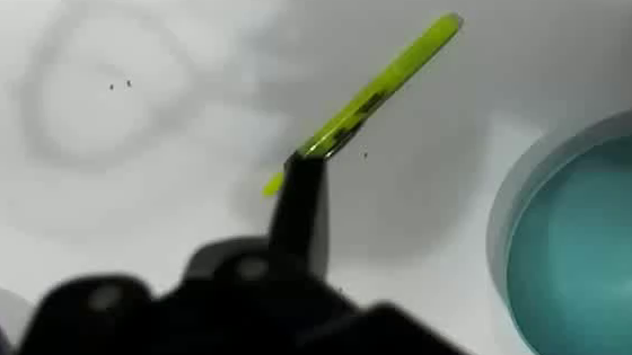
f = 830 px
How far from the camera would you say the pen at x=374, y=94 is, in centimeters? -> ~49.2 cm.
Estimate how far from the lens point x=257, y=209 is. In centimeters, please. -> ~52.6 cm.
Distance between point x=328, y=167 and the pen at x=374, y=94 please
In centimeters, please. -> ~5.6 cm.
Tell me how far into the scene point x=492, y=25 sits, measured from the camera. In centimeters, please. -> ~47.7 cm.
